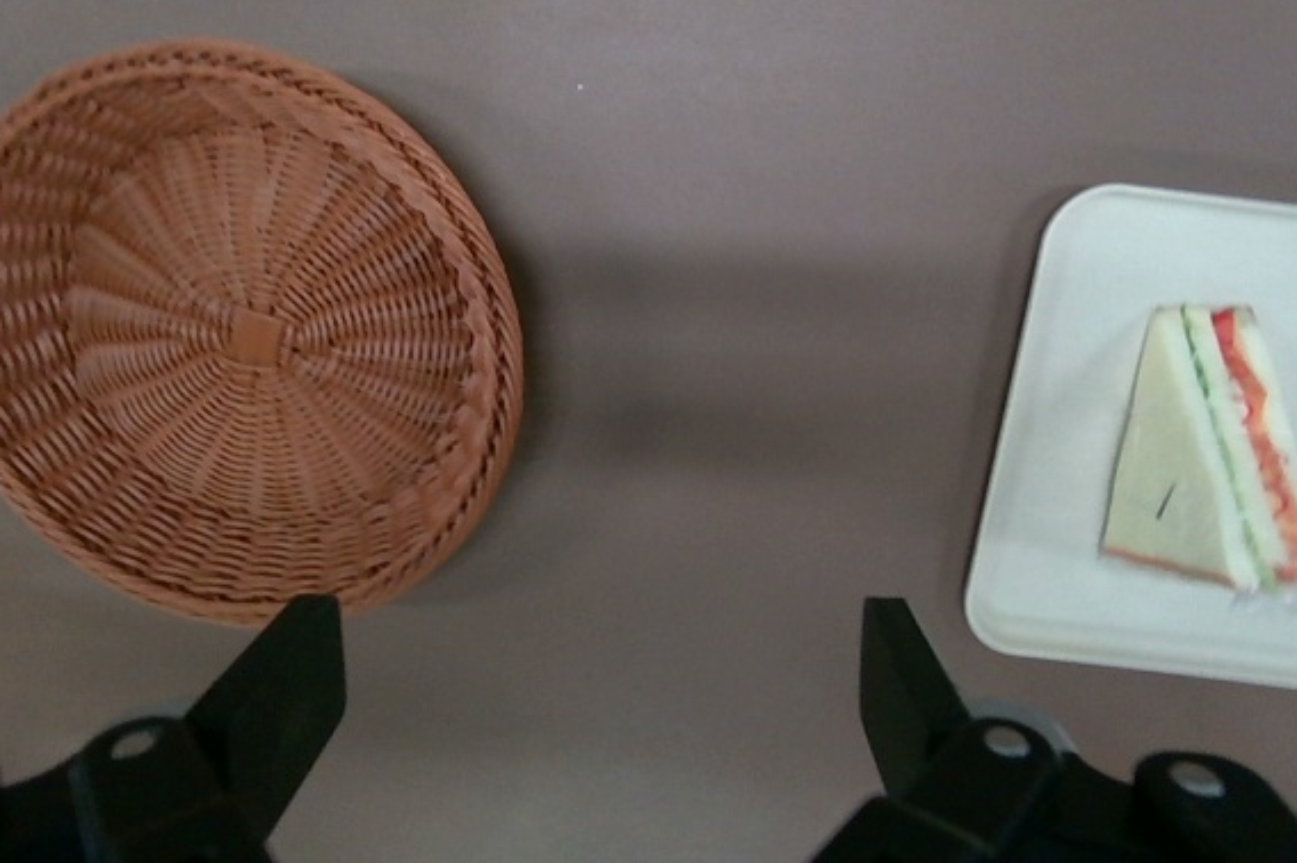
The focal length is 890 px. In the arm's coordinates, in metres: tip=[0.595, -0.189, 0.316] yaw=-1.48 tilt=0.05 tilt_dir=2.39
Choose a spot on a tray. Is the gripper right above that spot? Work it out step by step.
Tray: at (1129, 247)
Where the gripper would land: (671, 308)
Gap right in the picture ≈ 0.235 m
Gap up in the picture ≈ 0.032 m
Picture right, in the arm's axes = (cos(yaw), sin(yaw)) = (cos(-1.48), sin(-1.48)) = (0.091, -0.996)
Picture up, in the arm's axes = (-sin(yaw), cos(yaw)) = (0.996, 0.091)
Move = gap right × picture right + gap up × picture up = 0.235 × (0.091, -0.996) + 0.032 × (0.996, 0.091) = (0.053, -0.231) m
Goal = tip + move = (0.595, -0.189) + (0.053, -0.231) = (0.648, -0.420) m
Length of the move = √(0.053² + (-0.231)²) = 0.237 m
Lined up (within 0.02 m)? 0.237 ≥ 0.02, so no
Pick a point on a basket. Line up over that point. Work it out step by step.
Basket: at (229, 327)
Where the gripper would land: (671, 308)
Gap right in the picture ≈ -0.234 m
Gap up in the picture ≈ -0.008 m
Picture right, in the arm's axes = (cos(yaw), sin(yaw)) = (cos(-1.48), sin(-1.48)) = (0.091, -0.996)
Picture up, in the arm's axes = (-sin(yaw), cos(yaw)) = (0.996, 0.091)
Move = gap right × picture right + gap up × picture up = -0.234 × (0.091, -0.996) + (-0.008) × (0.996, 0.091) = (-0.029, 0.232) m
Goal = tip + move = (0.595, -0.189) + (-0.029, 0.232) = (0.566, 0.043) m
Length of the move = √((-0.029)² + 0.232²) = 0.234 m
Lined up to begin with (within 0.02 m)? 0.234 ≥ 0.02, so no
